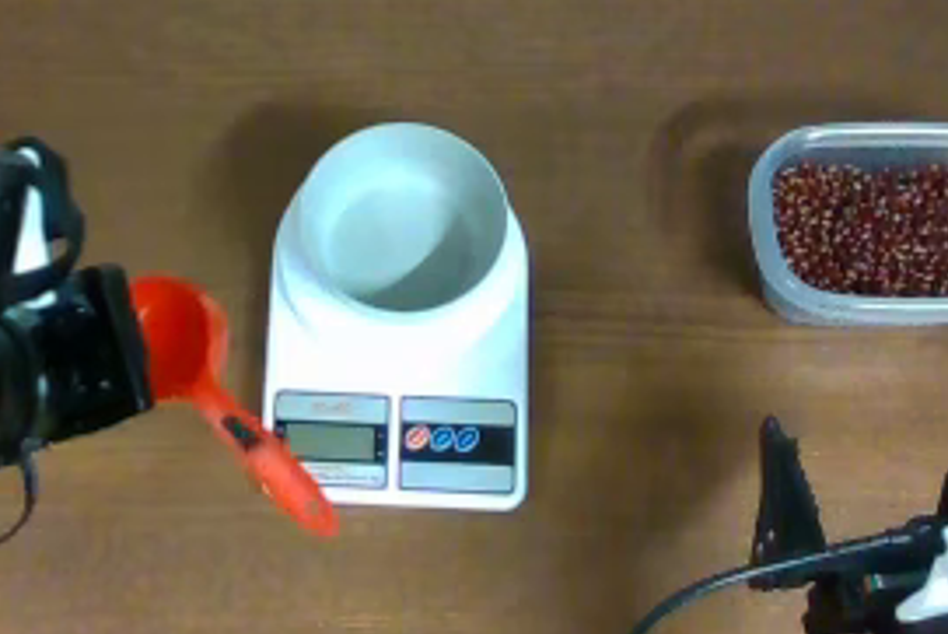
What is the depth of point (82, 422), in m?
0.666
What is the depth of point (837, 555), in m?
0.694
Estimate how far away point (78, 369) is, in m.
0.663
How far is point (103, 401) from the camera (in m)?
0.662
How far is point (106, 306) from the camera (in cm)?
65.8
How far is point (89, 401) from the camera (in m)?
0.665
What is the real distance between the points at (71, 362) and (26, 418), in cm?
3.8
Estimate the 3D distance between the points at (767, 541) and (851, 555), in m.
0.060
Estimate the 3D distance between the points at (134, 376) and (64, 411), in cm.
3.3
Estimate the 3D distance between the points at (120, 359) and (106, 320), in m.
0.017
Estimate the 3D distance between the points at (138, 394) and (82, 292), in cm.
4.8
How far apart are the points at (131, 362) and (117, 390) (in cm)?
1.4
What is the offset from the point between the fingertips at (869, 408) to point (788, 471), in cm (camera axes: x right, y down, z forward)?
-4.9, 2.6, -3.3
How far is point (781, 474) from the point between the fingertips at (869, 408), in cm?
6.8
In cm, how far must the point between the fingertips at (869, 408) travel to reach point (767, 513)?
7.1
